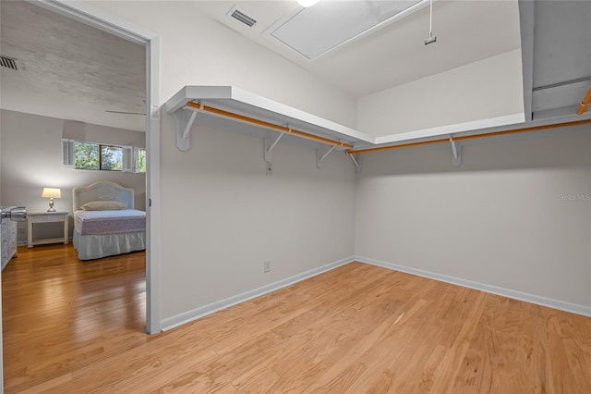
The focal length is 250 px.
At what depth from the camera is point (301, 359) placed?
1.59m

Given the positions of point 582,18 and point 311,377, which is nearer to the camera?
point 582,18

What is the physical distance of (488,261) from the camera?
8.71 feet

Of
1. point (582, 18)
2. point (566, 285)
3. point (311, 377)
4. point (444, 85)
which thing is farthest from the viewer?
point (444, 85)

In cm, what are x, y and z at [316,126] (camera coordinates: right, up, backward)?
(19, 65, -227)

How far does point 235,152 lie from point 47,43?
2277 mm

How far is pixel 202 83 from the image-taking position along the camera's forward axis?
2125 millimetres

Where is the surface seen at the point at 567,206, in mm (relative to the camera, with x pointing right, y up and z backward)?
(2496, -89, -2275)

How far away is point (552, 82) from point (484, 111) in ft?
5.56

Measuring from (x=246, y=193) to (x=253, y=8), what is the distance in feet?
5.12

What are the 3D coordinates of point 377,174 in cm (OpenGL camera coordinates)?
(117, 32, -354)

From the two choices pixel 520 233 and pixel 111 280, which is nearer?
pixel 520 233

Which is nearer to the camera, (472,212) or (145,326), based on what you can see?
(145,326)

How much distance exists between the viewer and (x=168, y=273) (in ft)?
6.28

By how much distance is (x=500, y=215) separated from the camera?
2592 millimetres

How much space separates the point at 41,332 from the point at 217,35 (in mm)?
2751

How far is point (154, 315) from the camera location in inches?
72.0

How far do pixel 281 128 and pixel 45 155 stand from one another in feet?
19.1

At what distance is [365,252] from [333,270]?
655mm

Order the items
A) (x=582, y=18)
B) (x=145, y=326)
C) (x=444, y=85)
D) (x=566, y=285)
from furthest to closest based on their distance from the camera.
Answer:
(x=444, y=85), (x=566, y=285), (x=145, y=326), (x=582, y=18)

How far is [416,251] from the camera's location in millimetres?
3162

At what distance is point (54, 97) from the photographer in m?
4.05

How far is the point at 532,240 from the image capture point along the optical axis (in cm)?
243
